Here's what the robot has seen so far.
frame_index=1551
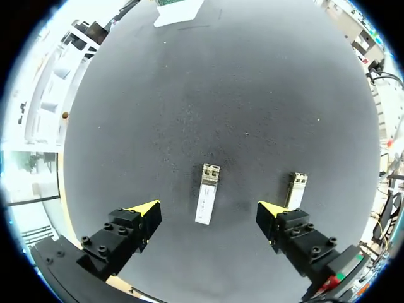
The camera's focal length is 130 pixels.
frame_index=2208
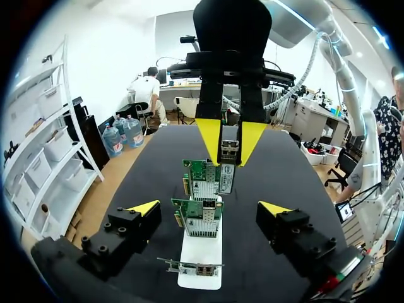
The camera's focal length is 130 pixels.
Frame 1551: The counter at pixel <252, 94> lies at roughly 0.12 meters from the camera.
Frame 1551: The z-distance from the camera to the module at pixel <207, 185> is 0.12 meters.
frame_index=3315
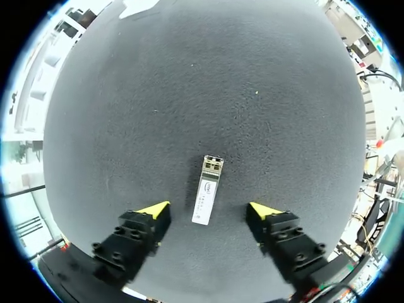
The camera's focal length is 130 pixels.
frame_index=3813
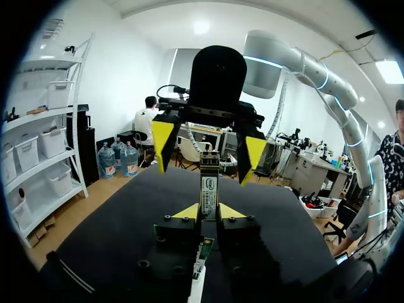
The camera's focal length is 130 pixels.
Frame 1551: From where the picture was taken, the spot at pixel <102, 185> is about 0.15 meters away.
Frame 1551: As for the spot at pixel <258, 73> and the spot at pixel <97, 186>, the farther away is the spot at pixel <97, 186>.
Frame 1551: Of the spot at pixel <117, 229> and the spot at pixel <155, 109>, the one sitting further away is the spot at pixel <155, 109>.
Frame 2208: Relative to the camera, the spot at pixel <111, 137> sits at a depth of 1.50 meters.
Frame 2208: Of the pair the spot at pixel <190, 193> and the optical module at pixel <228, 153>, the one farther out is the spot at pixel <190, 193>.
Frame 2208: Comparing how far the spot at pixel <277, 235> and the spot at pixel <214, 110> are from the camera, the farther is the spot at pixel <214, 110>.
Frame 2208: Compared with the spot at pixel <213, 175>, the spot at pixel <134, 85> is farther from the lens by 1.45 meters.
